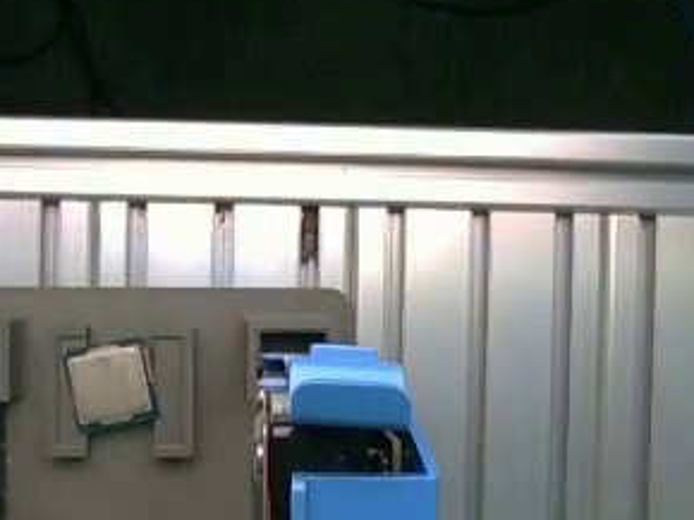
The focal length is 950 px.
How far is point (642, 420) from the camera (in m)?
0.45
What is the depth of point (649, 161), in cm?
44.3
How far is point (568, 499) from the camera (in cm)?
44.6
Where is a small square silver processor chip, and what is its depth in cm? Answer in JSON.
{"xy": [108, 375], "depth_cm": 41.7}
